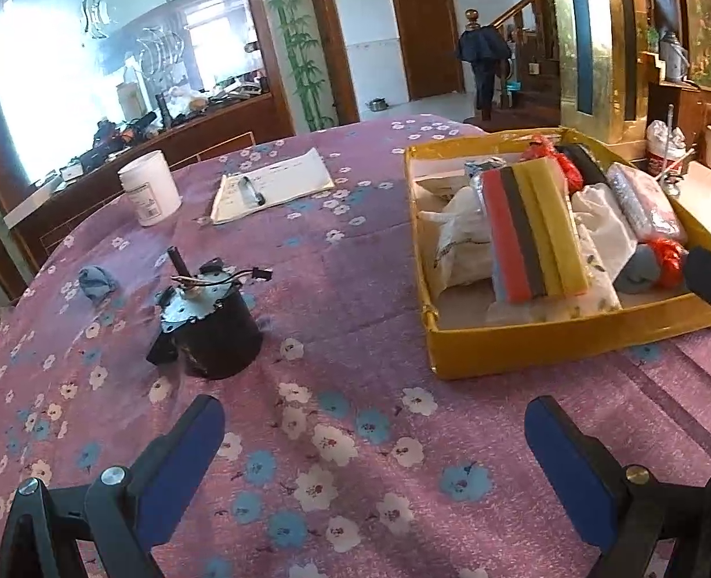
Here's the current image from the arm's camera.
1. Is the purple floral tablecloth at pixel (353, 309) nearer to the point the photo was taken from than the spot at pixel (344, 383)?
No
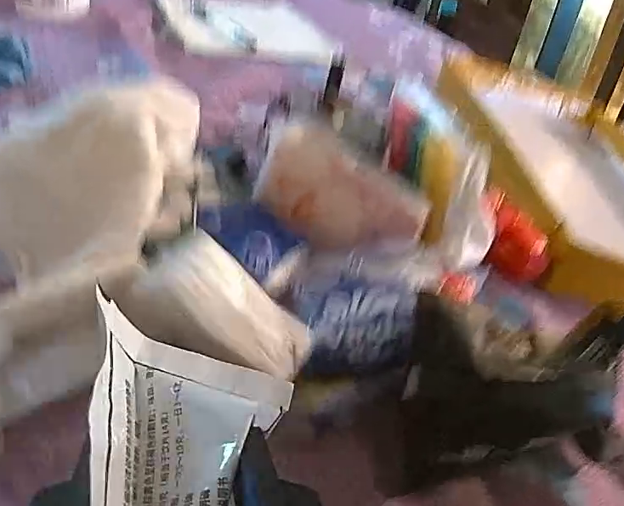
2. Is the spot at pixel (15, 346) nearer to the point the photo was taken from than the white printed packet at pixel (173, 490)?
No
